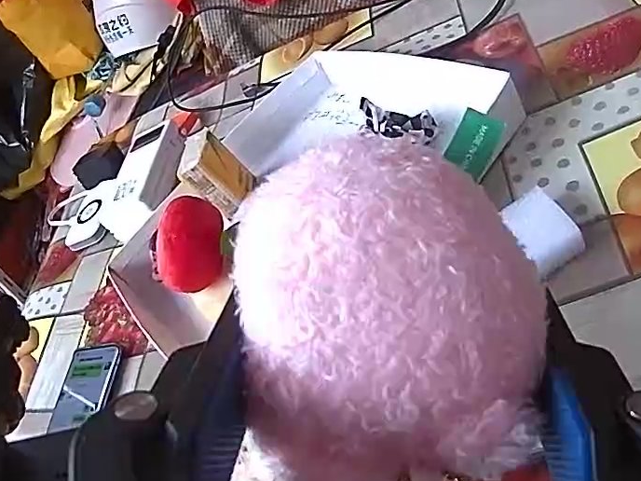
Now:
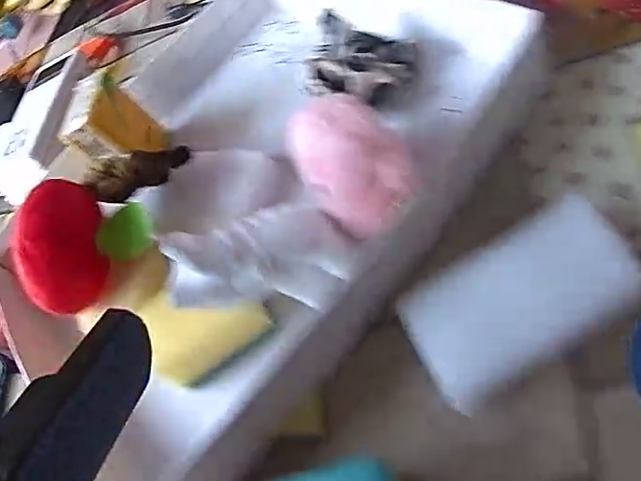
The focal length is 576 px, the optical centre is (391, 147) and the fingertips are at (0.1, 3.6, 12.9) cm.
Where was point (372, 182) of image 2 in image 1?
[403, 187]
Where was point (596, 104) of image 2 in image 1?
[560, 133]
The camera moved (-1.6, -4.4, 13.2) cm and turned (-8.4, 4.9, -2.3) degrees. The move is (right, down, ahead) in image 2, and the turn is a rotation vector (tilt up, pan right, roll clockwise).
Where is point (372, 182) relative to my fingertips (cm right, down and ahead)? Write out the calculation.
Same point in image 1: (403, 187)
Lens distortion: small
Corrected for the turn = (403, 187) rotated by (8.4, -4.9, 2.3) degrees = (354, 102)
Shift in y = 102 - 182 = -80 px
Pixels from centre = 102 - 147 = -45 px
Depth = (focal length × move down - pixels from centre × move ahead) / shift = (576 × (-4.4) - (-45) × 13.2) / (-80) = (-2534.4 - (-594)) / (-80) = -1940.4 / (-80) = 24.3 cm
Right of the camera = (x - centre x) × depth / focal length = (372 - 391) × 24.3 / 576 = -0.8 cm
Down from the camera = (y - centre y) × depth / focal length = (182 - 147) × 24.3 / 576 = 1.5 cm
From the fingertips = (right, down, depth) - fingertips = (-0.8, 1.5, 24.3) - (0.1, 3.6, 12.9) = (-0.9, -2.1, 11.4) cm
Would the fingertips close on that exact spot? no
